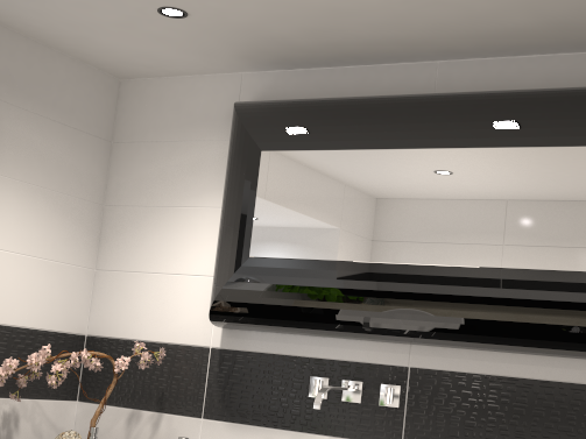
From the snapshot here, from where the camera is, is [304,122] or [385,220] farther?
[304,122]

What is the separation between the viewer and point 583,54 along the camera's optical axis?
3522 mm

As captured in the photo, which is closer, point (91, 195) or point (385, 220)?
point (385, 220)

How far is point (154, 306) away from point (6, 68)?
1.10m

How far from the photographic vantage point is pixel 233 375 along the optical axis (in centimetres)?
399

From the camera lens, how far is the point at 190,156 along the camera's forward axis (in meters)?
4.29

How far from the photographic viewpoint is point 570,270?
124 inches

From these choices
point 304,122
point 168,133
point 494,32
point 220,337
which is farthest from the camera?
point 168,133

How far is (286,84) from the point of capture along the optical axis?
4117 mm

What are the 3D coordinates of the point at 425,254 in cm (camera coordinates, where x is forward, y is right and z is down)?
(340, 44, 12)

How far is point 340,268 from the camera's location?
3.55m

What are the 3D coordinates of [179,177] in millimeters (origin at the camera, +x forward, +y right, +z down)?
(4299, -467, -173)

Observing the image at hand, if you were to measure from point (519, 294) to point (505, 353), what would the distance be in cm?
33

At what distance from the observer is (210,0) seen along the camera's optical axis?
136 inches

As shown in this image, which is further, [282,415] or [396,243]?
[282,415]

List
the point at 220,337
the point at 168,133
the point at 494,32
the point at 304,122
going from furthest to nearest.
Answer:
the point at 168,133 > the point at 220,337 > the point at 304,122 > the point at 494,32

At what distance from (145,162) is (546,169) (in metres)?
1.84

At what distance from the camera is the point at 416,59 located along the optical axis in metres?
3.82

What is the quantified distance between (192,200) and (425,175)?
1.17 metres

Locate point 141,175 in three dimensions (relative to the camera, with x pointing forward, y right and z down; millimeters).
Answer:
(4407, -642, -187)

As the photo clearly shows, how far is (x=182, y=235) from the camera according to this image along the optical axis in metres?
4.24

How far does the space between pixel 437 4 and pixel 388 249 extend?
2.69ft

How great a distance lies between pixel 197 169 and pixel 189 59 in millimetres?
446
